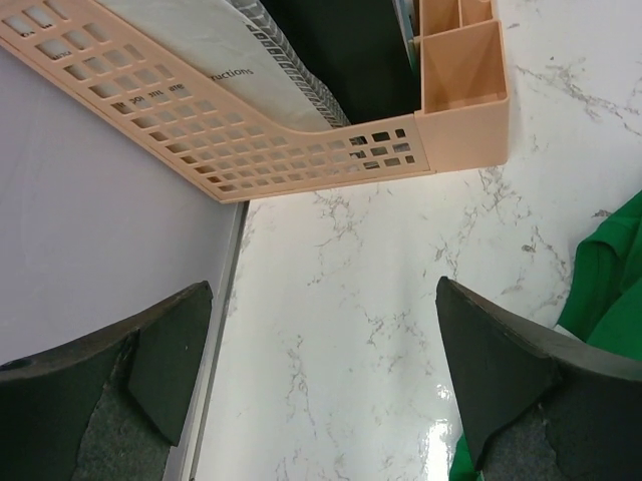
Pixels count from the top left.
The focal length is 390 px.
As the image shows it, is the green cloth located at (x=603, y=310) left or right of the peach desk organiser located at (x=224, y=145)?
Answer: right
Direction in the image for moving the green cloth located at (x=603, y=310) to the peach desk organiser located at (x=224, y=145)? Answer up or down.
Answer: up
